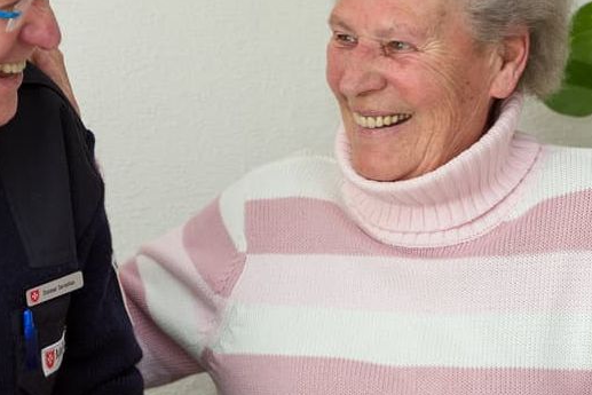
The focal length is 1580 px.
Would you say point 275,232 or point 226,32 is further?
point 226,32

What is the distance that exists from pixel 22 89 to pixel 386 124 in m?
0.52

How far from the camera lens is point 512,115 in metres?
2.05

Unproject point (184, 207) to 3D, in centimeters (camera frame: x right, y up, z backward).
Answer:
(-17, -2, -243)

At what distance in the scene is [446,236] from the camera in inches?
77.4

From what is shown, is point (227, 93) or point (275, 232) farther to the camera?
point (227, 93)

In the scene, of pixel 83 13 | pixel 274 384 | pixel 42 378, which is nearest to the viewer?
pixel 42 378

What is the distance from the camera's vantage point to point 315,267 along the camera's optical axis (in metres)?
2.01

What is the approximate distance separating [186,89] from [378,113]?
49 cm

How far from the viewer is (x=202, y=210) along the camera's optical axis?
7.06 feet

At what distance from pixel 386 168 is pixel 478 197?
119 millimetres

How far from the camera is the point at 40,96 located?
1705mm

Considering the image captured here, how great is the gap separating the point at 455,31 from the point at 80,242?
60 cm

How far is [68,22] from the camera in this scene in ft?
7.66

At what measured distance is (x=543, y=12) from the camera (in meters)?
2.08

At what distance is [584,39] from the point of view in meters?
2.45

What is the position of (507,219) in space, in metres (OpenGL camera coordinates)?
(0.26, -0.03, -1.97)

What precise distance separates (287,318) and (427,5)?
1.42 ft

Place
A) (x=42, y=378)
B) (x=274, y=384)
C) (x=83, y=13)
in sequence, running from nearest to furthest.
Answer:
(x=42, y=378) < (x=274, y=384) < (x=83, y=13)

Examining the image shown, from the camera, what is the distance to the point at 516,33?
2064 mm

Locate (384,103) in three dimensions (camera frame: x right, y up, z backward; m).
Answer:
(0.11, 0.12, -2.00)

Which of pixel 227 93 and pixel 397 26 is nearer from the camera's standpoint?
pixel 397 26

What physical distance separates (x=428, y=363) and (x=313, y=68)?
2.33 ft
